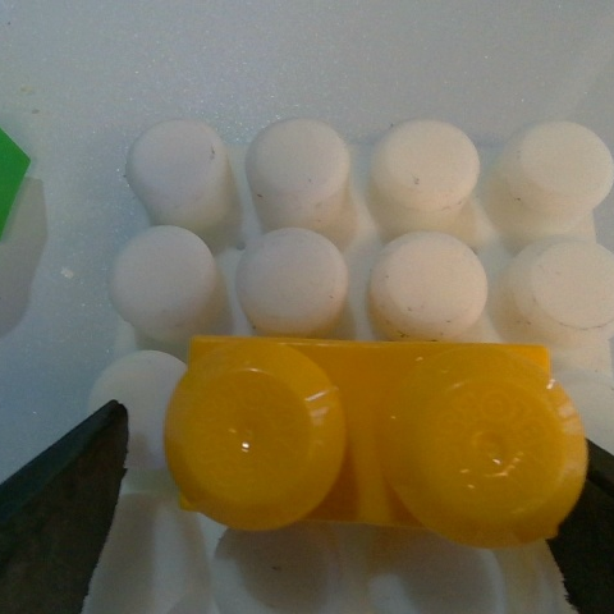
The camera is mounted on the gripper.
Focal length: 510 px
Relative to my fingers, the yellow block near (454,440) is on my right.
